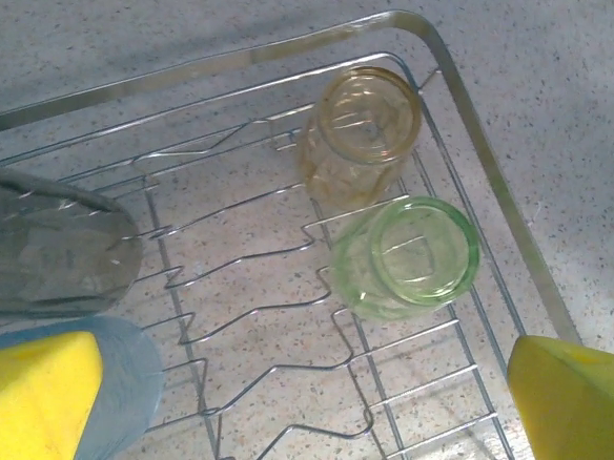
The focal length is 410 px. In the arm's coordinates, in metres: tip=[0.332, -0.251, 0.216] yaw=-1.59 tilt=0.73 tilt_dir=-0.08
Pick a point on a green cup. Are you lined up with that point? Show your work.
Green cup: pixel (407, 255)
Spot straight below the gripper: (290, 328)
Offset right in the image ≈ 0.055 m
Offset up in the image ≈ 0.038 m
Image right, in the arm's axes = (cos(yaw), sin(yaw)) = (cos(-1.59), sin(-1.59)) = (-0.019, -1.000)
Image up, in the arm's axes = (-sin(yaw), cos(yaw)) = (1.000, -0.019)
Move = offset right × image right + offset up × image up = 0.055 × (-0.019, -1.000) + 0.038 × (1.000, -0.019) = (0.037, -0.056) m
Target = tip + move = (0.332, -0.251) + (0.037, -0.056) = (0.369, -0.307) m
Distance to move = √(0.037² + (-0.056)²) = 0.067 m
Lined up (within 0.02 m)? 0.067 ≥ 0.02, so no
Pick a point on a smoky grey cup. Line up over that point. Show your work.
Smoky grey cup: pixel (39, 255)
Spot straight below the gripper: (290, 328)
Offset right in the image ≈ -0.112 m
Offset up in the image ≈ 0.034 m
Image right, in the arm's axes = (cos(yaw), sin(yaw)) = (cos(-1.59), sin(-1.59)) = (-0.019, -1.000)
Image up, in the arm's axes = (-sin(yaw), cos(yaw)) = (1.000, -0.019)
Move = offset right × image right + offset up × image up = -0.112 × (-0.019, -1.000) + 0.034 × (1.000, -0.019) = (0.036, 0.111) m
Target = tip + move = (0.332, -0.251) + (0.036, 0.111) = (0.368, -0.140) m
Distance to move = √(0.036² + 0.111²) = 0.117 m
Lined up before the move (within 0.02 m)? 0.117 ≥ 0.02, so no
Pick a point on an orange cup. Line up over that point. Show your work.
Orange cup: pixel (363, 129)
Spot straight below the gripper: (290, 328)
Offset right in the image ≈ 0.035 m
Offset up in the image ≈ 0.103 m
Image right, in the arm's axes = (cos(yaw), sin(yaw)) = (cos(-1.59), sin(-1.59)) = (-0.019, -1.000)
Image up, in the arm's axes = (-sin(yaw), cos(yaw)) = (1.000, -0.019)
Move = offset right × image right + offset up × image up = 0.035 × (-0.019, -1.000) + 0.103 × (1.000, -0.019) = (0.102, -0.037) m
Target = tip + move = (0.332, -0.251) + (0.102, -0.037) = (0.434, -0.288) m
Distance to move = √(0.102² + (-0.037)²) = 0.109 m
Lined up before the move (within 0.02 m)? 0.109 ≥ 0.02, so no
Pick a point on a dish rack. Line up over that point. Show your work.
Dish rack: pixel (275, 48)
Spot straight below the gripper: (290, 328)
Offset right in the image ≈ -0.013 m
Offset up in the image ≈ 0.206 m
Image right, in the arm's axes = (cos(yaw), sin(yaw)) = (cos(-1.59), sin(-1.59)) = (-0.019, -1.000)
Image up, in the arm's axes = (-sin(yaw), cos(yaw)) = (1.000, -0.019)
Move = offset right × image right + offset up × image up = -0.013 × (-0.019, -1.000) + 0.206 × (1.000, -0.019) = (0.206, 0.009) m
Target = tip + move = (0.332, -0.251) + (0.206, 0.009) = (0.538, -0.242) m
Distance to move = √(0.206² + 0.009²) = 0.206 m
Lined up before the move (within 0.02 m)? 0.206 ≥ 0.02, so no
